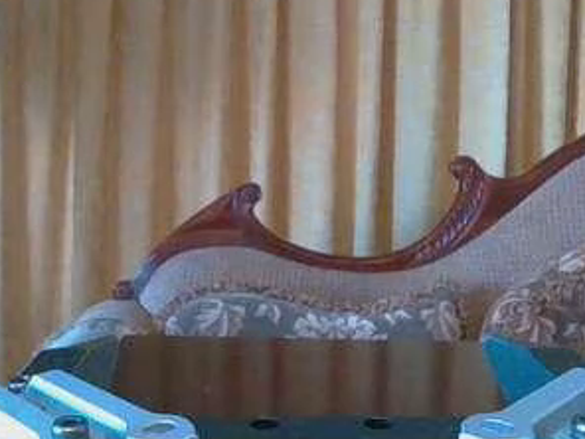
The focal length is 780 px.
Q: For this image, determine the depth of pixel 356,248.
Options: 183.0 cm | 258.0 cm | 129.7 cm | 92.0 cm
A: 258.0 cm
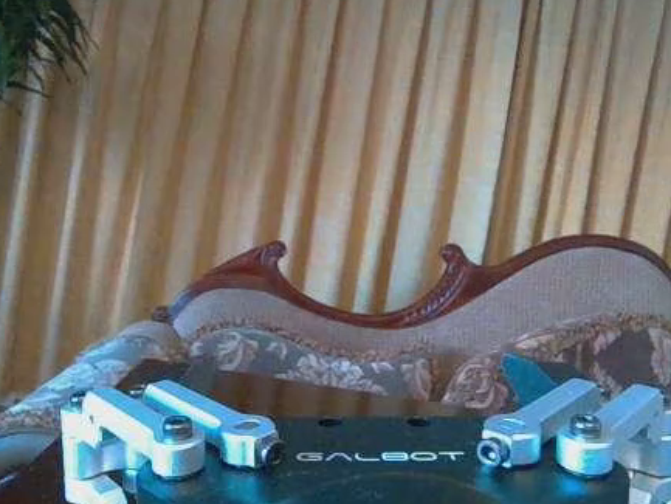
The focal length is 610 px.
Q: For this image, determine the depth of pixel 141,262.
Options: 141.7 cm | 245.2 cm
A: 245.2 cm
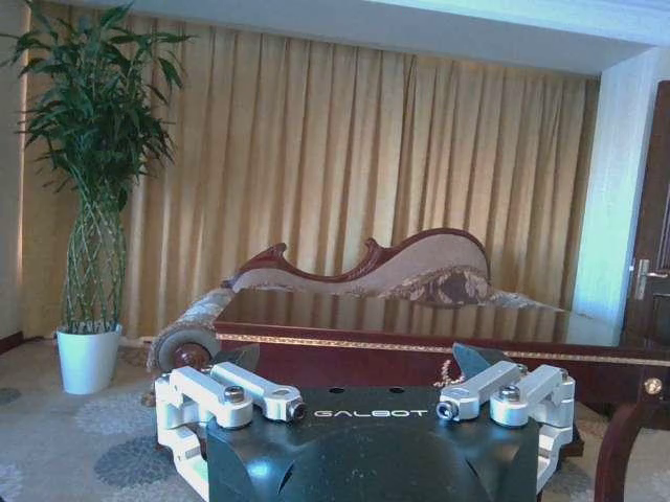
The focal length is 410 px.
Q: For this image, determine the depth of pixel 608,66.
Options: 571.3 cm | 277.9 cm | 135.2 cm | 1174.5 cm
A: 277.9 cm
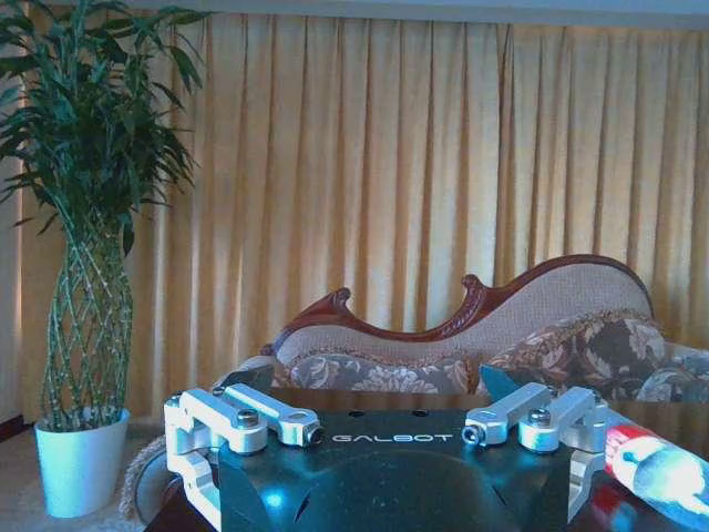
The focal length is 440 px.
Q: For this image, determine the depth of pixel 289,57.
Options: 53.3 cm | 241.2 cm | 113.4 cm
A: 241.2 cm
